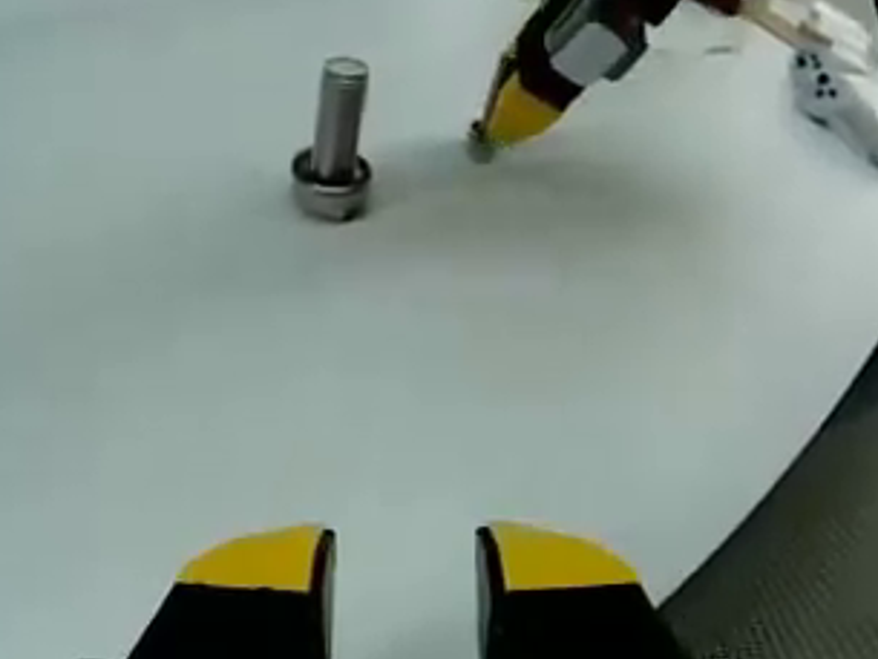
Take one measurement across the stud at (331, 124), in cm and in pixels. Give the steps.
Actual size ≈ 6.9 cm
Endpoints: (331, 58), (331, 220)
Size in pixels = 220 − 58 = 162 px
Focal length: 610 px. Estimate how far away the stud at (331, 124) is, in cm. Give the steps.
Distance = focal length × actual size ÷ size in pixels = 610 × 6.9 ÷ 162 = 26.0 cm
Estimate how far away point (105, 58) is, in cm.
35.1
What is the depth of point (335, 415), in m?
0.197
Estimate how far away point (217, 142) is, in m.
0.298
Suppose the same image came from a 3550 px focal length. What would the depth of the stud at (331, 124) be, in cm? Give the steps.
Distance = focal length × actual size ÷ size in pixels = 3550 × 6.9 ÷ 162 = 151.2 cm
